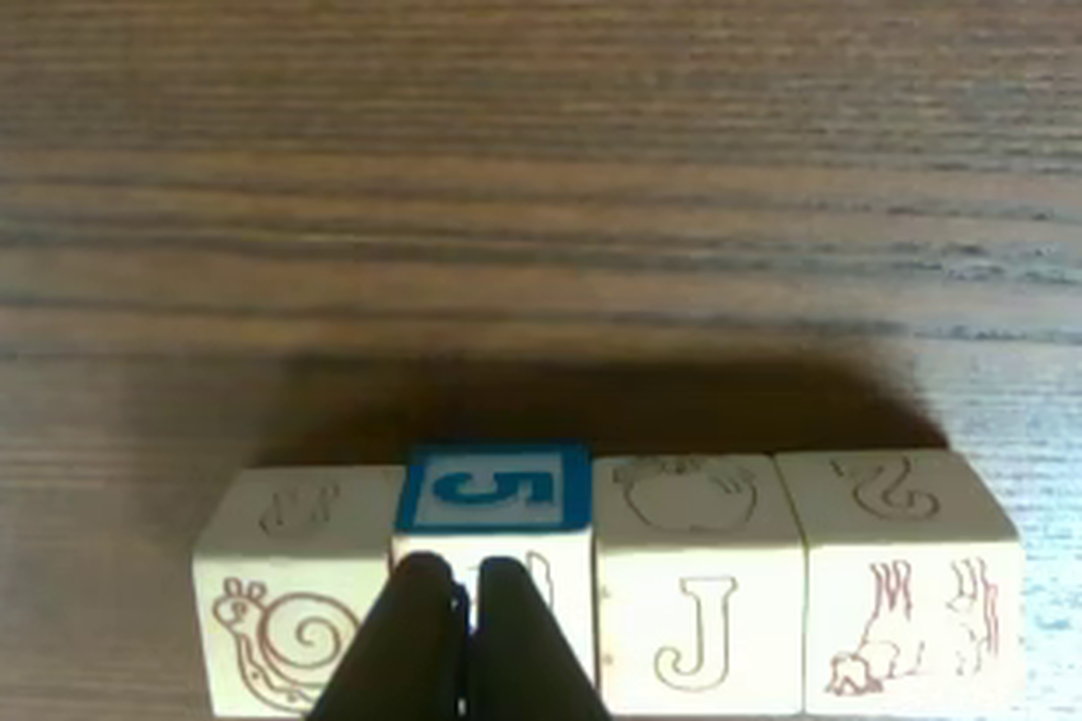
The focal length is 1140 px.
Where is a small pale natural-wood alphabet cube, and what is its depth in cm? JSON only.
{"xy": [912, 537], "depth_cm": 16.2}
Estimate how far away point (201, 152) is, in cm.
18.8
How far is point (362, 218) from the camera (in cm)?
18.8
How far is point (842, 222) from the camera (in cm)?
18.2
